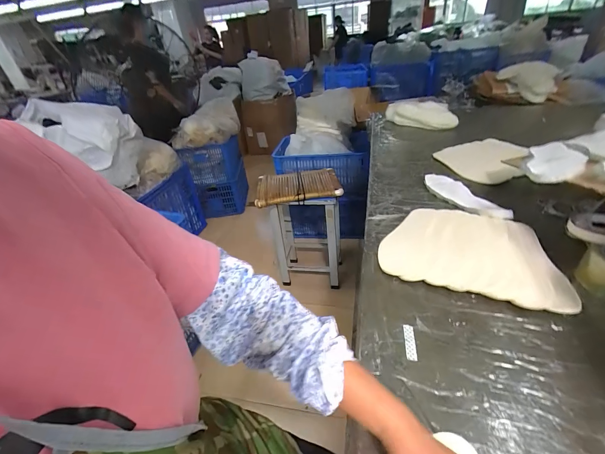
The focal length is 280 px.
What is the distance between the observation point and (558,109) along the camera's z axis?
50.96 inches

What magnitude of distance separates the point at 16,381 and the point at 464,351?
468mm

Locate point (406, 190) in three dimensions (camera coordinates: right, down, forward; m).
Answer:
(0.297, -0.106, 0.809)

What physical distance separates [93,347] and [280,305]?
184mm

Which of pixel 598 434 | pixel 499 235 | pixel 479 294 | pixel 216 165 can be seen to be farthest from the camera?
pixel 216 165

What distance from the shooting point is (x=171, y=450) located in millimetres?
182

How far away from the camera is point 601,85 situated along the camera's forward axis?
4.609ft

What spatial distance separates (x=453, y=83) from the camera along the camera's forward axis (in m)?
1.53

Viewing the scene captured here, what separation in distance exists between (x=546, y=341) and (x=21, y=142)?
2.000 feet

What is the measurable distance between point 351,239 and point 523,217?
1.22 metres

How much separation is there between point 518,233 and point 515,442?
15.49 inches

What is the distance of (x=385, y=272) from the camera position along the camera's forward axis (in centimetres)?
52.7

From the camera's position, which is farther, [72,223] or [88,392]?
[72,223]

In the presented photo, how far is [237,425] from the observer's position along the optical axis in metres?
0.40

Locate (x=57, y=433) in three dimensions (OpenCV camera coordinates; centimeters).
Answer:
(-11.5, 9.7, 13.3)

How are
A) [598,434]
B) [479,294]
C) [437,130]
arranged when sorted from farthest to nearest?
1. [437,130]
2. [479,294]
3. [598,434]

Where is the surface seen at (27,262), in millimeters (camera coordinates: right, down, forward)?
(-146, 19, 150)

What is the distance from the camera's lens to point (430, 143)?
1190 mm

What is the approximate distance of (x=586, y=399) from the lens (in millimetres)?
343

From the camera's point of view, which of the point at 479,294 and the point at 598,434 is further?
the point at 479,294

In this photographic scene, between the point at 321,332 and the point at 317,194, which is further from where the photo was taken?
the point at 317,194

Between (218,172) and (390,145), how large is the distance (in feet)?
4.26

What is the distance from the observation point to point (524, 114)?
4.399 ft
